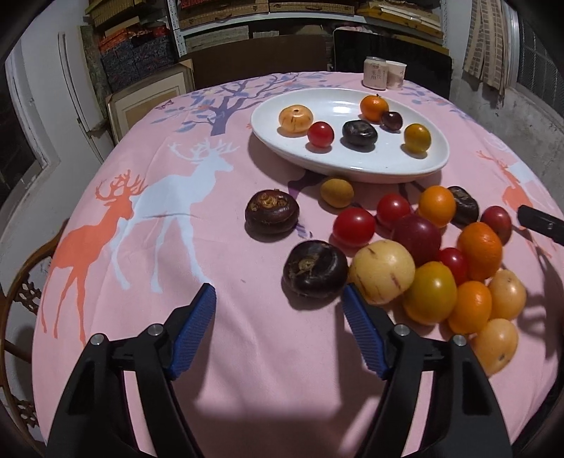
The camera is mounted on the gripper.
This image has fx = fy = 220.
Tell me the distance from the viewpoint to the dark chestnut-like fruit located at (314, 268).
Roughly 12.4cm.
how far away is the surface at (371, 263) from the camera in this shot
10.7cm from the camera.
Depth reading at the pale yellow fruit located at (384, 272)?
It's roughly 10.1cm from the lens.
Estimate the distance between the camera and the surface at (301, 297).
Depth: 13.5cm.
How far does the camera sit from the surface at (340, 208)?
Roughly 17.8cm from the viewpoint.
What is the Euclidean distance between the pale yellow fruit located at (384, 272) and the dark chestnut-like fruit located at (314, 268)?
They're about 4.1cm apart.
